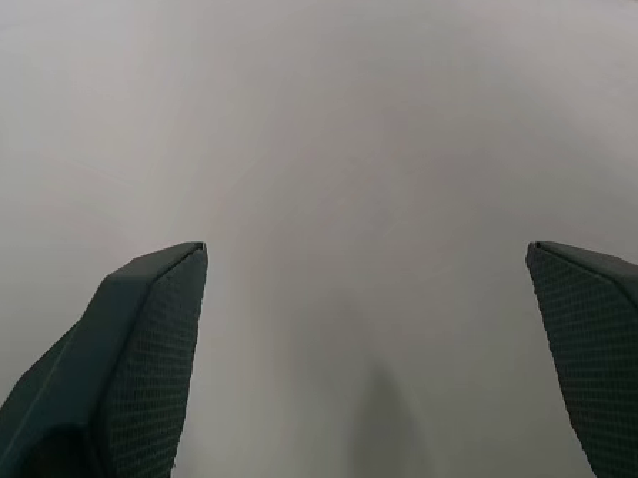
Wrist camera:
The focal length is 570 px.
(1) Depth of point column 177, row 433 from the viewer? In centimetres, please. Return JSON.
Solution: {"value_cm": 8.4}
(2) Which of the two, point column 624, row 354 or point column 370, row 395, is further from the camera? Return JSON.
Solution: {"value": "point column 370, row 395"}
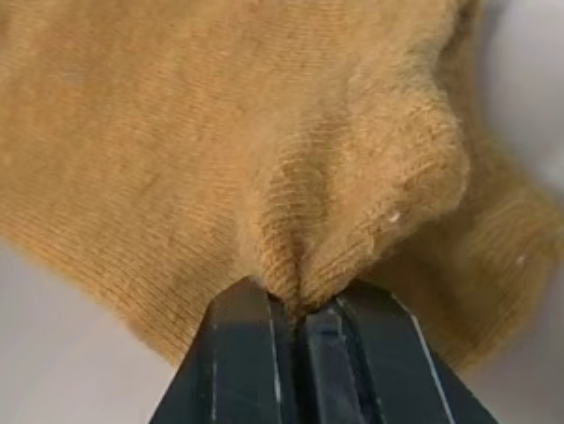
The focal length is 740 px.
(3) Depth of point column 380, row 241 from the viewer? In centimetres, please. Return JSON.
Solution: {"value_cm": 8.6}
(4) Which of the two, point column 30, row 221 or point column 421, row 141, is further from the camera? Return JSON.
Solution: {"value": "point column 30, row 221"}
